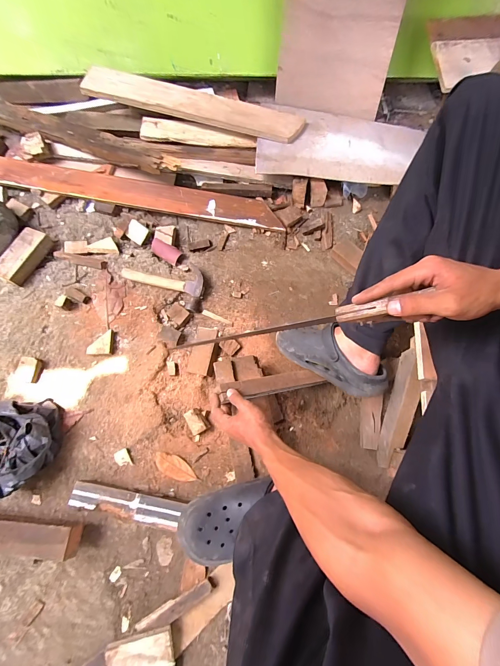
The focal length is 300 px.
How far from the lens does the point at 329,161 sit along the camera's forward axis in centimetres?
85.4

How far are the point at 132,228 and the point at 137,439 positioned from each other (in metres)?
0.57

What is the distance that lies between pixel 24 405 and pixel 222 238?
0.62m

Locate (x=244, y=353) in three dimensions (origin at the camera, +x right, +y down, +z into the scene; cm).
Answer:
(-1.0, 5.4, 76.5)

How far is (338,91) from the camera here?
35.90 inches

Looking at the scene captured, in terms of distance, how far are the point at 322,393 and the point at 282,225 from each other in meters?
0.48

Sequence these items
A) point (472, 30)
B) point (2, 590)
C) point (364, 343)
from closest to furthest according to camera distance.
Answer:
1. point (364, 343)
2. point (2, 590)
3. point (472, 30)

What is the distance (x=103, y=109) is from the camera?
0.97 metres

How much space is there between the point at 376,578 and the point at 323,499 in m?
0.09

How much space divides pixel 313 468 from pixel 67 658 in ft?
2.16

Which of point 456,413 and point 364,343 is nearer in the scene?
point 456,413

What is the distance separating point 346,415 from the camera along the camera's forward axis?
0.70 meters

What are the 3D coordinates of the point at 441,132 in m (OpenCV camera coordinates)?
(0.276, -0.286, 0.409)

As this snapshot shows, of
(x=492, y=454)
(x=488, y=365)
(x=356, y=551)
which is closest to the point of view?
(x=356, y=551)

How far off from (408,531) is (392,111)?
126.2 cm

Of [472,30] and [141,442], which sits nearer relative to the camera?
[141,442]

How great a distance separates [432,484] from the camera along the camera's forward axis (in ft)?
0.94

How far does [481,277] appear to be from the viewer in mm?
279

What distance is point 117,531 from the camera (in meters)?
0.64

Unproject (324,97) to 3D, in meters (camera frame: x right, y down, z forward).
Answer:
(0.236, -0.728, 0.919)

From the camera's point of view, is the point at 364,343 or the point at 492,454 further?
the point at 364,343

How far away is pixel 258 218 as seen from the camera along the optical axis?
85.2 cm

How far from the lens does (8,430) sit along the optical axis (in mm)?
681
